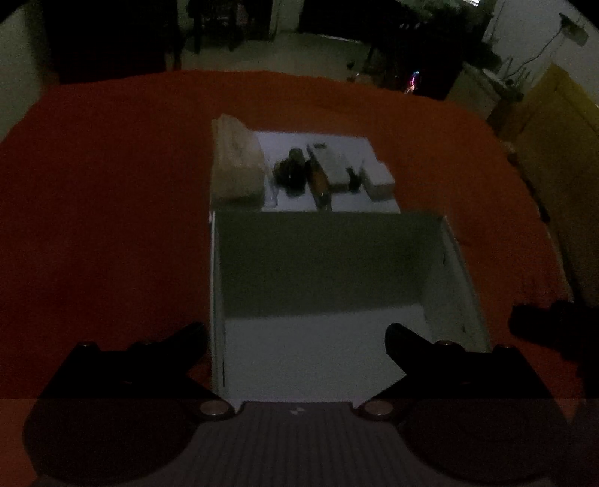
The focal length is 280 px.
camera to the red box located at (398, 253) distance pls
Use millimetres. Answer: No red box in view
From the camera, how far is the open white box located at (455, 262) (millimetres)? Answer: 367 millimetres
